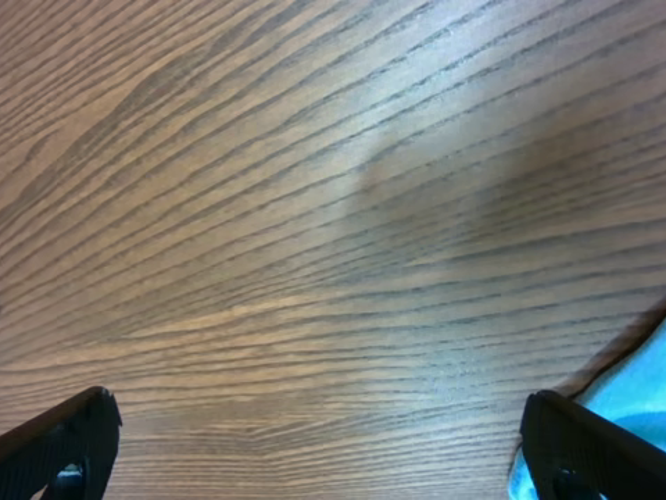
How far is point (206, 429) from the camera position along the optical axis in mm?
272

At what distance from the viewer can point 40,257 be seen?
26.9 cm

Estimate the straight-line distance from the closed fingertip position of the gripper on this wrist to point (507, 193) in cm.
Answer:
12.0

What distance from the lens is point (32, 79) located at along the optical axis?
0.227 metres

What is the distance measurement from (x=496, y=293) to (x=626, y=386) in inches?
2.37

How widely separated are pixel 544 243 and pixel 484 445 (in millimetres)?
102

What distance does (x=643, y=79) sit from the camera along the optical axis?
0.492ft

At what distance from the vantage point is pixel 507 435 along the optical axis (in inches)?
8.23

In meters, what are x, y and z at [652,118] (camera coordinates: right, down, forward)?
(0.107, -0.044, 0.153)

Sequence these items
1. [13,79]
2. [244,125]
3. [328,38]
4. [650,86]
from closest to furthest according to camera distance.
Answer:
[650,86]
[328,38]
[244,125]
[13,79]

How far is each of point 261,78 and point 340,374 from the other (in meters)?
0.144

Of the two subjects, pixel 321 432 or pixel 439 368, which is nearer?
pixel 439 368

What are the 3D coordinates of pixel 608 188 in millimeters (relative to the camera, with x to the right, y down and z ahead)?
(99, -22, 164)

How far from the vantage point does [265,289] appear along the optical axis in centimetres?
22.4

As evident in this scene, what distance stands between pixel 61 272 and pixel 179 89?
0.144m

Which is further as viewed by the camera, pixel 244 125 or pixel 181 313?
pixel 181 313

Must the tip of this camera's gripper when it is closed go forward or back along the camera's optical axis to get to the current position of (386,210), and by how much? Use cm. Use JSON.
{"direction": "forward", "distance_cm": 9.7}

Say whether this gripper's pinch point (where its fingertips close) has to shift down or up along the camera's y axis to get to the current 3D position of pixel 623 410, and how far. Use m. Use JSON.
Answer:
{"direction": "down", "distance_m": 0.030}

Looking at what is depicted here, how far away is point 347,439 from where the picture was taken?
0.785 ft

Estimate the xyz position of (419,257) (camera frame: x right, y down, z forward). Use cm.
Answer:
(3.7, 0.3, 19.4)

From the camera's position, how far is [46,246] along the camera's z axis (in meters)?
0.264

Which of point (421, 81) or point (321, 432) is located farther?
point (321, 432)

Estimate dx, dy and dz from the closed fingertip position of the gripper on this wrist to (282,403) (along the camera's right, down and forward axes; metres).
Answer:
(-0.025, 0.049, 0.150)

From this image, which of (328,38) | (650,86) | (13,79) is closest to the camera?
(650,86)

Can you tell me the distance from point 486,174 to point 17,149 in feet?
0.817

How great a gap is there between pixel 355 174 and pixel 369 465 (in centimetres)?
15.5

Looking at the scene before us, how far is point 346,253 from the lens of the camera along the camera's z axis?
0.204 meters
